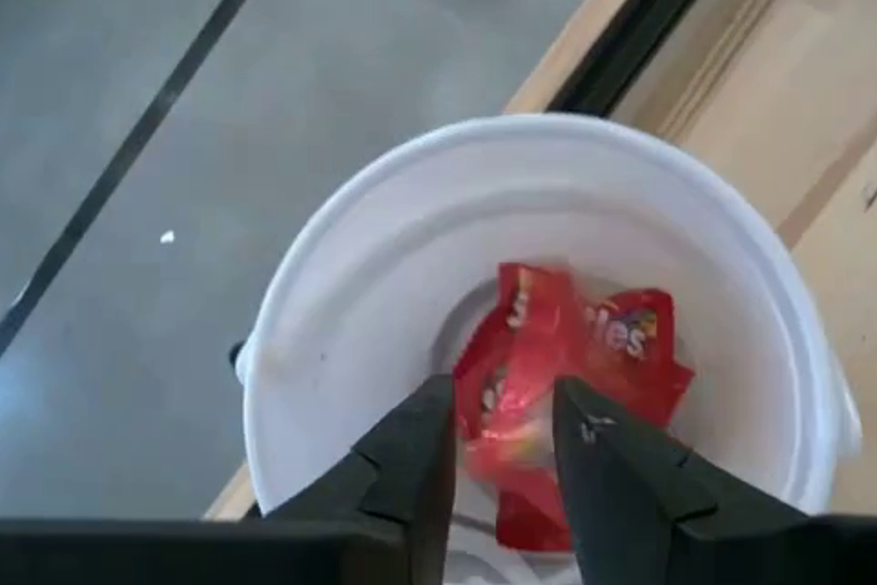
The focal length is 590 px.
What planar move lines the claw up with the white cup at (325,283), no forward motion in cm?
4.9 left and 0.1 up
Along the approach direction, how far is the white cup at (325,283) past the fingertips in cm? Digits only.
7.0
